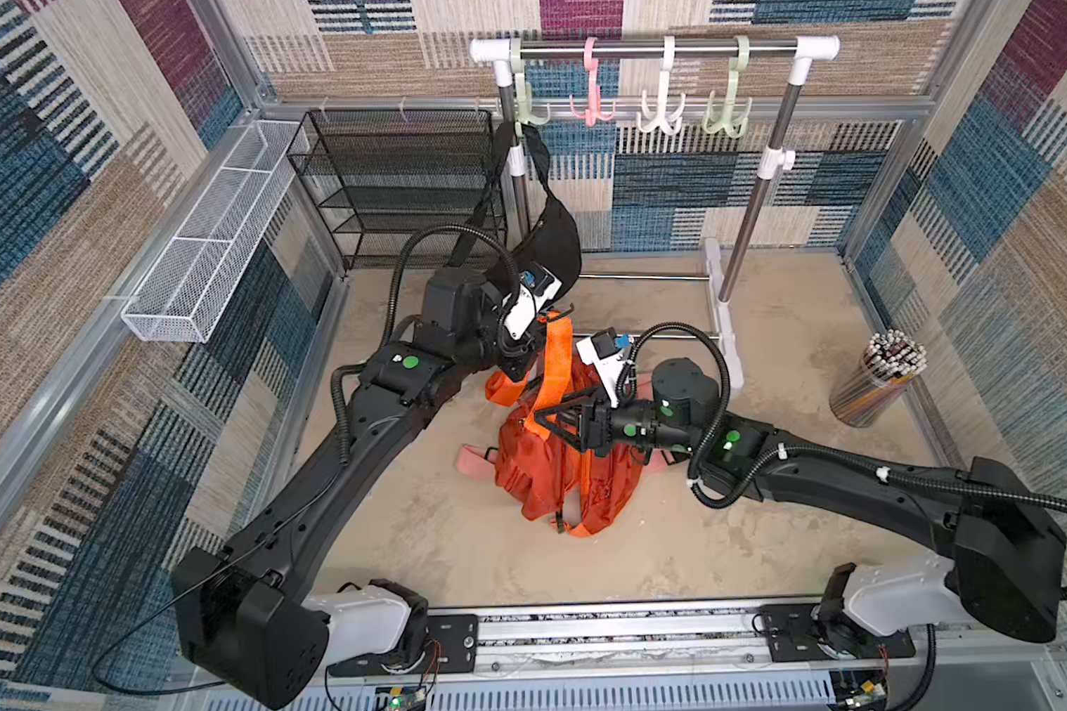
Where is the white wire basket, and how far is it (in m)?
(253, 165), 0.907 m
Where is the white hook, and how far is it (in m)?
(673, 118), 0.779 m
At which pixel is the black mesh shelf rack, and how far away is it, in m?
(369, 178), 1.105 m
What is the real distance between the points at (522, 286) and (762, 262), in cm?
76.9
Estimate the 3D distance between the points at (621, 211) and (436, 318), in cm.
69.7
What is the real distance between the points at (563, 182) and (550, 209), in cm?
25.6
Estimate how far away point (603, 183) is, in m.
1.12
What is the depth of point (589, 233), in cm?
121.8
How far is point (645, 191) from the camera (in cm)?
114.3
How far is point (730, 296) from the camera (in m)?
1.05
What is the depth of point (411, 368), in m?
0.53
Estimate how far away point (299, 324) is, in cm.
110.7
